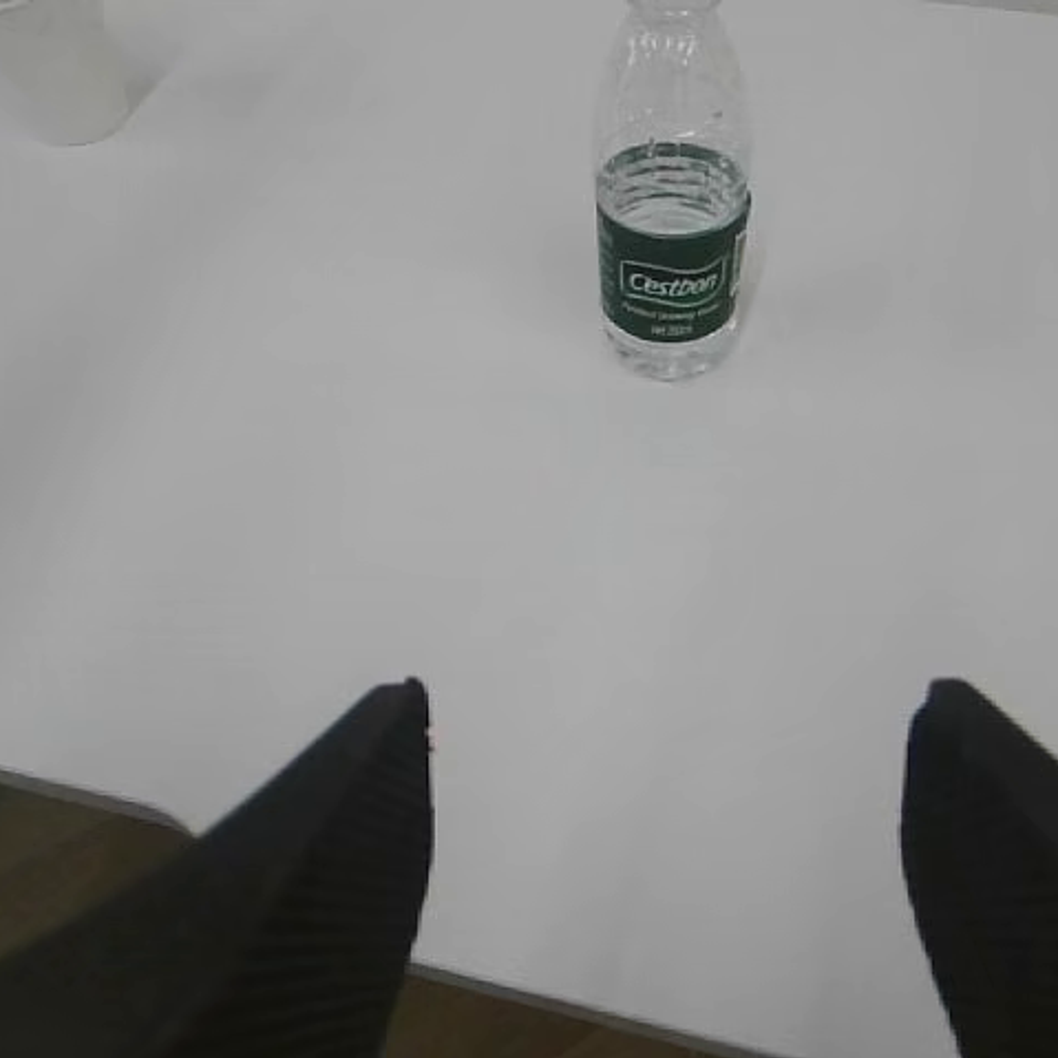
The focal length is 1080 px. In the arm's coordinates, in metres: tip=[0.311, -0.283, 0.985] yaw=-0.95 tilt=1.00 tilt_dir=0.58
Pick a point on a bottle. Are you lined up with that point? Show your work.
Bottle: at (672, 111)
Where the gripper would land if it went straight down: (613, 1010)
Offset right in the image: about 0.016 m
Offset up in the image: about 0.275 m
Image right, in the arm's axes = (cos(yaw), sin(yaw)) = (cos(-0.95), sin(-0.95)) = (0.582, -0.813)
Image up, in the arm's axes = (-sin(yaw), cos(yaw)) = (0.813, 0.582)
Move = offset right * image right + offset up * image up = 0.016 * (0.582, -0.813) + 0.275 * (0.813, 0.582) = (0.233, 0.147) m
New position = tip + move = (0.311, -0.283) + (0.233, 0.147) = (0.544, -0.136) m
Distance to move = sqrt(0.233^2 + 0.147^2) = 0.275 m
Lined up (within 0.02 m)? 0.275 >= 0.02, so no
